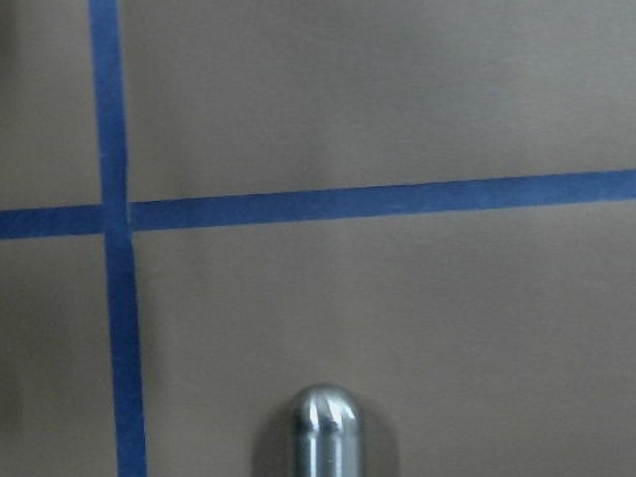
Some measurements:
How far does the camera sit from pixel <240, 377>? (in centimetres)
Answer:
19.8
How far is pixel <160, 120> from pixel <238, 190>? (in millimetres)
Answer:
35
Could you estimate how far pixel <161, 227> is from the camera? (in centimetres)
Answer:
19.8
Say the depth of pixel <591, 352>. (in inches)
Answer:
7.9
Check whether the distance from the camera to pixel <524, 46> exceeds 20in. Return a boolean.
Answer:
False
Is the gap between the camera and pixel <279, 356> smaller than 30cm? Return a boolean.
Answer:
True
